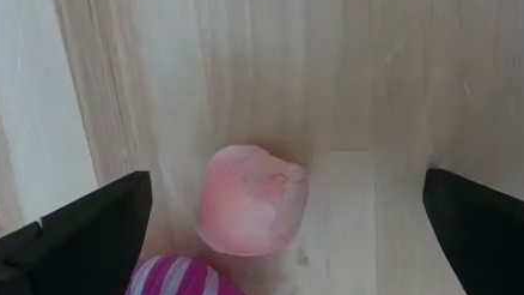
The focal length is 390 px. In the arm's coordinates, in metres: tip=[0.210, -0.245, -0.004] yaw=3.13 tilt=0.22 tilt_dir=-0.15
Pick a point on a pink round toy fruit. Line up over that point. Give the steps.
Pink round toy fruit: at (255, 192)
Going straight down, the gripper lands at: (292, 191)
Error right in the image ≈ -0.009 m
Error up in the image ≈ 0.004 m
Image right, in the arm's axes = (cos(yaw), sin(yaw)) = (cos(3.13), sin(3.13)) = (-1.000, 0.012)
Image up, in the arm's axes = (-sin(yaw), cos(yaw)) = (-0.012, -1.000)
Move = error right × image right + error up × image up = -0.009 × (-1.000, 0.012) + 0.004 × (-0.012, -1.000) = (0.009, -0.004) m
Goal = tip + move = (0.210, -0.245) + (0.009, -0.004) = (0.219, -0.249) m
Length of the move = √(0.009² + (-0.004)²) = 0.010 m
Lined up already (within 0.02 m)? 0.010 < 0.02, so yes
